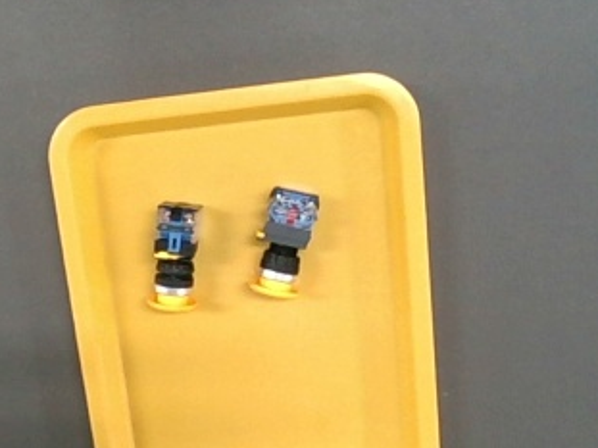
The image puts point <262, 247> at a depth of 22.4 inches.
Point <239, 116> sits 21.5 inches from the camera.
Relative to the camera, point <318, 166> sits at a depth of 22.1 inches.
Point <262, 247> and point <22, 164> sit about 7.8 inches from each other.
